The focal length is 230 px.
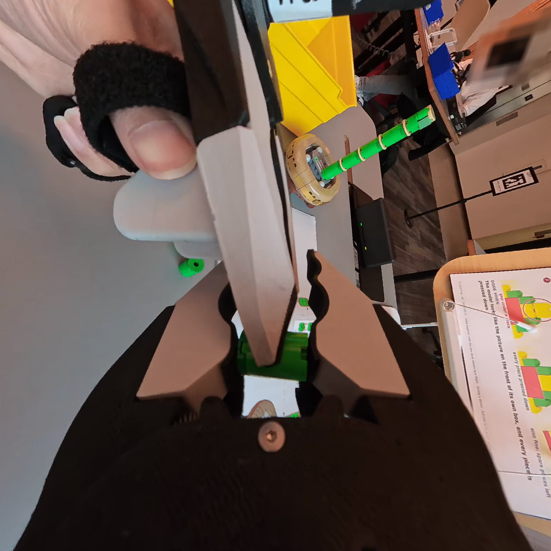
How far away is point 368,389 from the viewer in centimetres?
6.3

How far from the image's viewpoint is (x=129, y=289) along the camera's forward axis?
0.638 feet

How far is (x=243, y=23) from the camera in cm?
7.3

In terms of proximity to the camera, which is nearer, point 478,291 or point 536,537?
point 536,537

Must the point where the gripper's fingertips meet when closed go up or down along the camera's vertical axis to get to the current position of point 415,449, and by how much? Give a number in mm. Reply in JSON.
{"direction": "down", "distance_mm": 52}

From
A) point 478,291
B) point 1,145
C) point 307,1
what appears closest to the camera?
point 307,1

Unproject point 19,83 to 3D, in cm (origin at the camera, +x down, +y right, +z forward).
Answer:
(-14.1, -18.9, 17.0)

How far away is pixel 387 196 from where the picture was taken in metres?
2.660

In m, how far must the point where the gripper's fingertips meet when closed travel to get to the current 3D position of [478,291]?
0.336

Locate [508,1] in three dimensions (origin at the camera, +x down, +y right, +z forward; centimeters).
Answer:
(-291.0, 247.8, 245.4)

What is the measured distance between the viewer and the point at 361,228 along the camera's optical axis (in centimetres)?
48.4

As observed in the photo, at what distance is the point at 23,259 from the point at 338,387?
21.3 centimetres

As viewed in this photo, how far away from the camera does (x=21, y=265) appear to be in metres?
0.155

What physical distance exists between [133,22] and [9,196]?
0.157 meters

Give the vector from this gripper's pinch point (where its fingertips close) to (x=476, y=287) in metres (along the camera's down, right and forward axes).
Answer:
(0.031, 0.285, 0.174)

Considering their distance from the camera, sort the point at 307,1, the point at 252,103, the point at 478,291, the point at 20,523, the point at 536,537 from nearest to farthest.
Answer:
1. the point at 252,103
2. the point at 307,1
3. the point at 20,523
4. the point at 536,537
5. the point at 478,291

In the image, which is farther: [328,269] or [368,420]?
[328,269]

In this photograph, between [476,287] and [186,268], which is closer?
[186,268]

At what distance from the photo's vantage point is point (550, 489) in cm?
25.8

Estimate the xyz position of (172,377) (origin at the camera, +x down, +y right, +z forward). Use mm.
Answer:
(29, -29, 66)

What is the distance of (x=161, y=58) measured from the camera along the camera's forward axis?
64mm

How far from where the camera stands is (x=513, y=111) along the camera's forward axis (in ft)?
16.344

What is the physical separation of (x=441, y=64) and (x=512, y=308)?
6.804 ft

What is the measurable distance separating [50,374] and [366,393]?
202mm

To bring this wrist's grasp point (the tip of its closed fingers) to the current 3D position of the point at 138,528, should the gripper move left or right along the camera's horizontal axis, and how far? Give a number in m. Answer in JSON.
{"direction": "left", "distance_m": 0.021}

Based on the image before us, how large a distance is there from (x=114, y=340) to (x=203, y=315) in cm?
14.1

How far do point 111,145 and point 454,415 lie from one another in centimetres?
12.5
